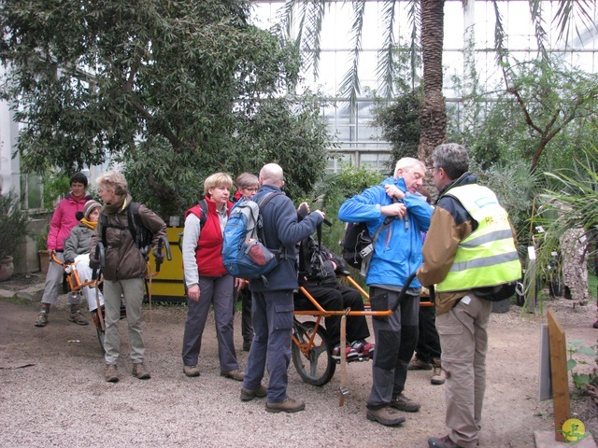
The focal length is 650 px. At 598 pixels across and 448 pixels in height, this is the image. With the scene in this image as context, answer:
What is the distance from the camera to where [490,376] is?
6117mm

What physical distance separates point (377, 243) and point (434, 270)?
831mm

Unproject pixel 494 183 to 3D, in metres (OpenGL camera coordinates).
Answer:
(3.18, 0.66, -10.50)

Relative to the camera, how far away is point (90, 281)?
21.7ft

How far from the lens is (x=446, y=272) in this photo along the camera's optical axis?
411cm

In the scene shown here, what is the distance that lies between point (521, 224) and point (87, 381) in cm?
702

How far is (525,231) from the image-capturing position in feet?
32.7

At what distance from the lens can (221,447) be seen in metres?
4.37

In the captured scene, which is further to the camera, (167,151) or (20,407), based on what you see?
(167,151)

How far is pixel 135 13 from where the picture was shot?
7465mm

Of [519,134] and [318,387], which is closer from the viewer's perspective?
[318,387]

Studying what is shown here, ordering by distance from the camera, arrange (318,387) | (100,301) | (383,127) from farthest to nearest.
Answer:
(383,127), (100,301), (318,387)

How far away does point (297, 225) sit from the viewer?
4.80m

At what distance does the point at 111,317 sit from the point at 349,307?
2.20 meters

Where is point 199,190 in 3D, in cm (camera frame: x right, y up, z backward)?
(-142, 47, -920)

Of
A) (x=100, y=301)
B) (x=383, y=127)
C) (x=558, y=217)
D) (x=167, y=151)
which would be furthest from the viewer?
(x=383, y=127)

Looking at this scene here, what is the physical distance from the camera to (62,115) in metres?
7.60

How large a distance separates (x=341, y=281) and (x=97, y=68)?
3.97 meters

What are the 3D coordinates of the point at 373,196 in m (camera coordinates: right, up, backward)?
(0.57, 0.21, -4.92)

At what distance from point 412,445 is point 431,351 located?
71.9 inches

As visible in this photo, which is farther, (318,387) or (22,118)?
(22,118)

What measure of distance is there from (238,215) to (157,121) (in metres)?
3.84

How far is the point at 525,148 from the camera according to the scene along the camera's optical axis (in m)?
12.4
